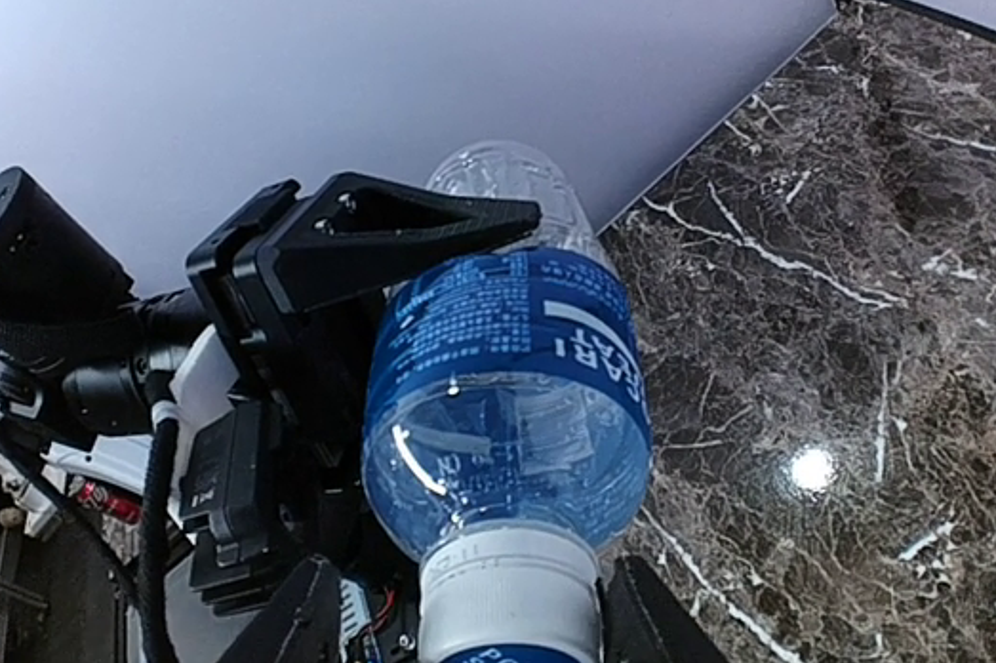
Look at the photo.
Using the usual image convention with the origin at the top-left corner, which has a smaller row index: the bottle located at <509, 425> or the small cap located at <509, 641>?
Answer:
the bottle
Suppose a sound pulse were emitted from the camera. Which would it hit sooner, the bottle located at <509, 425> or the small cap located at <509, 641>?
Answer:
the small cap
